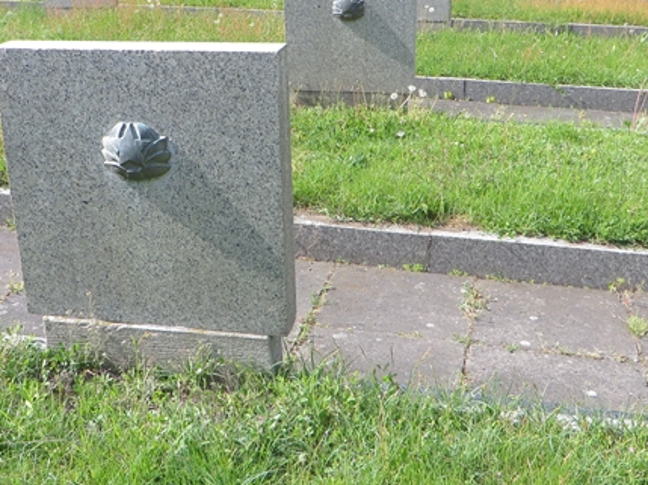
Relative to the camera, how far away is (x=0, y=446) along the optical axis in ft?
10.4

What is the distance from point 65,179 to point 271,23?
22.3 feet

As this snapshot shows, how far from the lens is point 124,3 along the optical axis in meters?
12.2

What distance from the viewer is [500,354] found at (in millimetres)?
4350

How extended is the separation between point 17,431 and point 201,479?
0.73 metres

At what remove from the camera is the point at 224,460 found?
305 centimetres

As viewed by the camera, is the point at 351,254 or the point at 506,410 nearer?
the point at 506,410

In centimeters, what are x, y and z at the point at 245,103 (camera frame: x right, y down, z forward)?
(-31, -55, 348)

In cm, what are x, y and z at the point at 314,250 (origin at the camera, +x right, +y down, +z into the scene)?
(-6, 4, 543)

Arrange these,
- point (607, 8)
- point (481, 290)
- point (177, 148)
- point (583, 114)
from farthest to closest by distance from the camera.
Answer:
point (607, 8)
point (583, 114)
point (481, 290)
point (177, 148)

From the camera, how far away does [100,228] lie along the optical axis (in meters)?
3.80

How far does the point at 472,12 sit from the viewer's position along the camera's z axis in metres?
12.1

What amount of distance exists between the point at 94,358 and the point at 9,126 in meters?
1.07

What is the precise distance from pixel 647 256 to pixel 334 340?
74.0 inches

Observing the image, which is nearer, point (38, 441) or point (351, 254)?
point (38, 441)

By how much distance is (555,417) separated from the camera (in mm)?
3348

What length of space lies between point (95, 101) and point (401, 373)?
1809 mm

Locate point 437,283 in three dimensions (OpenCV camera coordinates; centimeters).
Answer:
(64, 23, 511)

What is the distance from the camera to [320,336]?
175 inches

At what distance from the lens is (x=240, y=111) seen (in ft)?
11.5

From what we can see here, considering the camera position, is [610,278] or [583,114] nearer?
[610,278]

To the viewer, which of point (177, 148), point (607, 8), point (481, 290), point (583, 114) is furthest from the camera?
point (607, 8)

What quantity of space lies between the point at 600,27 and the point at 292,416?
934cm
